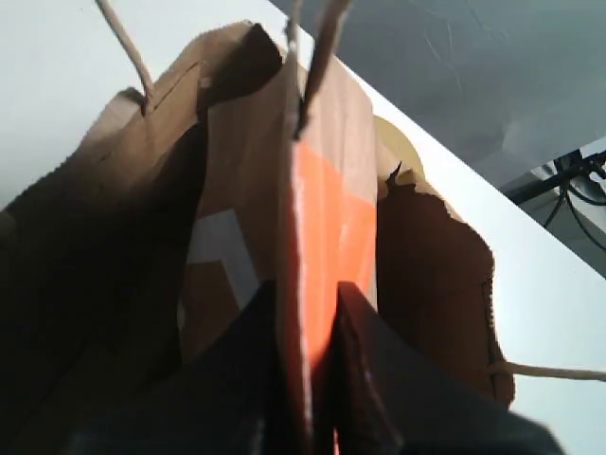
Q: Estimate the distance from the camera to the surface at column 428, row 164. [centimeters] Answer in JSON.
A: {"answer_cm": 59.7}
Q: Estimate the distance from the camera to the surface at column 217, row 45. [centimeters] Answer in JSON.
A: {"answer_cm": 21.2}
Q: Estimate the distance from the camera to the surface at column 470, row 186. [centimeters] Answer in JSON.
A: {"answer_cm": 61.4}
